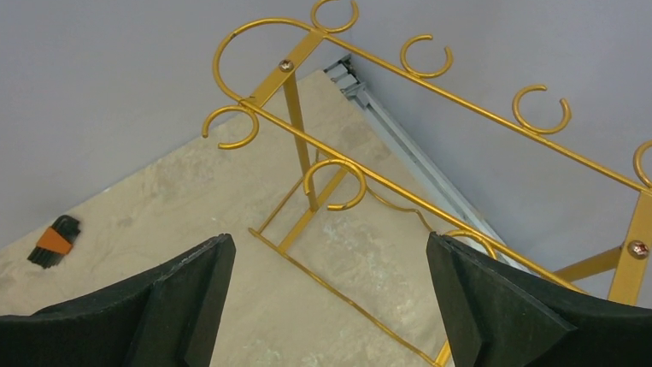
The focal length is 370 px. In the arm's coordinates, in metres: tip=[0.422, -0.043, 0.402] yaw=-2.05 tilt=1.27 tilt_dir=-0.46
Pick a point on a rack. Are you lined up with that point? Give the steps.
Rack: pixel (626, 257)
Spot straight below the gripper: (353, 313)
Gap right in the image ~ 0.149 m
Gap up in the image ~ 0.000 m
Image right, in the arm's axes = (cos(yaw), sin(yaw)) = (cos(-2.05), sin(-2.05)) = (-0.461, -0.887)
Image up, in the arm's axes = (-sin(yaw), cos(yaw)) = (0.887, -0.461)
Move = gap right * image right + gap up * image up = 0.149 * (-0.461, -0.887) + 0.000 * (0.887, -0.461) = (-0.069, -0.132) m
Goal = tip + move = (0.422, -0.043) + (-0.069, -0.132) = (0.353, -0.175) m
Length of the move = sqrt((-0.069)**2 + (-0.132)**2) = 0.149 m
Lined up (within 0.02 m)? 0.149 >= 0.02, so no
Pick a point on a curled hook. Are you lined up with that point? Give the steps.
Curled hook: pixel (533, 86)
Spot straight below the gripper: (353, 313)
Gap right in the image ~ 0.124 m
Gap up in the image ~ 0.107 m
Image right, in the arm's axes = (cos(yaw), sin(yaw)) = (cos(-2.05), sin(-2.05)) = (-0.461, -0.887)
Image up, in the arm's axes = (-sin(yaw), cos(yaw)) = (0.887, -0.461)
Move = gap right * image right + gap up * image up = 0.124 * (-0.461, -0.887) + 0.107 * (0.887, -0.461) = (0.038, -0.159) m
Goal = tip + move = (0.422, -0.043) + (0.038, -0.159) = (0.460, -0.202) m
Length of the move = sqrt(0.038**2 + (-0.159)**2) = 0.163 m
Lined up (within 0.02 m)? 0.163 >= 0.02, so no
